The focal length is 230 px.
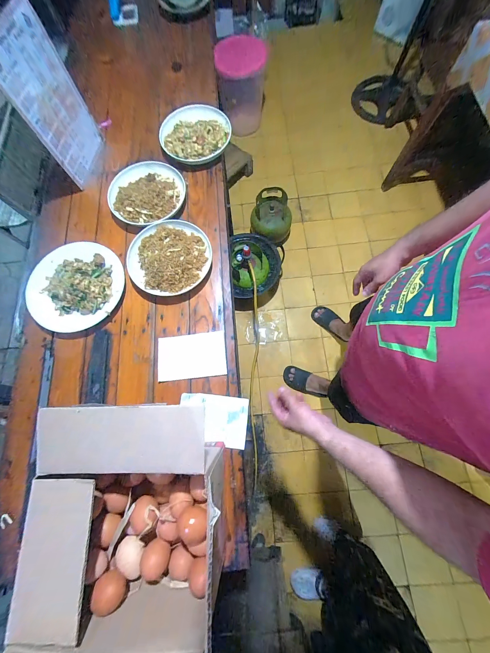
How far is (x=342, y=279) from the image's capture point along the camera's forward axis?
54.83 inches

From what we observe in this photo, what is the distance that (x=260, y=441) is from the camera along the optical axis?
120.3cm

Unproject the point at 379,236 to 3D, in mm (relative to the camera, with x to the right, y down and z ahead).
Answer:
(884, -592, 1501)

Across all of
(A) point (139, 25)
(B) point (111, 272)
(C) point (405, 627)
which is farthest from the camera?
(A) point (139, 25)

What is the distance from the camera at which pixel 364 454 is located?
38.4 centimetres

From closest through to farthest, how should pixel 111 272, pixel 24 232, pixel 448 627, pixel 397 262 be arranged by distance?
pixel 397 262
pixel 111 272
pixel 448 627
pixel 24 232

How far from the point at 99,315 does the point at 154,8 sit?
112.9 centimetres

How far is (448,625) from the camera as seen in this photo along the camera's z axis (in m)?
0.970

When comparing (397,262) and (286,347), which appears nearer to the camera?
(397,262)

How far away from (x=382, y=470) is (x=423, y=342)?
218 mm

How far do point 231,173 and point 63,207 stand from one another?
117.1cm

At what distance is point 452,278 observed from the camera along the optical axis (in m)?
0.244

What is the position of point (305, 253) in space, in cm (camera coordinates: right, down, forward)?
(38.4, -46.3, 144.2)

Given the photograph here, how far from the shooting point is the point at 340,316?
133.0cm

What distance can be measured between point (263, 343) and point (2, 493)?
1.083m

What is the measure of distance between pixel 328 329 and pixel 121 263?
1.086m

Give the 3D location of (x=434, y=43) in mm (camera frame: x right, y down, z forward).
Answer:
(1252, -1870, 1511)

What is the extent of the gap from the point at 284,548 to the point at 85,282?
1367 mm

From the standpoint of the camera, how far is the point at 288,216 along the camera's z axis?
4.434ft

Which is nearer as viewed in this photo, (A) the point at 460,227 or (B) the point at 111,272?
(A) the point at 460,227

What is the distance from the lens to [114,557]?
36.5cm

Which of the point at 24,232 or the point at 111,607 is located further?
the point at 24,232

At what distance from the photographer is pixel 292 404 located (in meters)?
0.484
